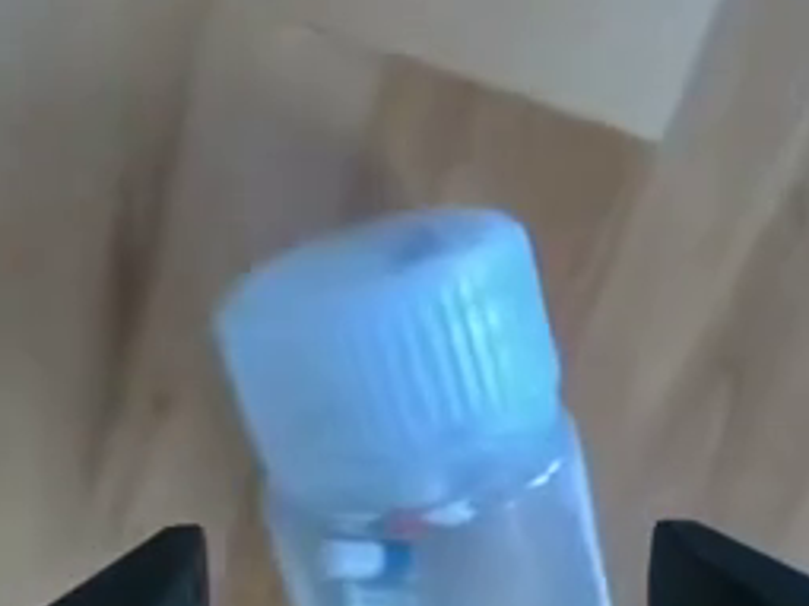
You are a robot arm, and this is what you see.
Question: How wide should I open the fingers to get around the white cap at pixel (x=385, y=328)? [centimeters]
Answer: 3.3 cm.

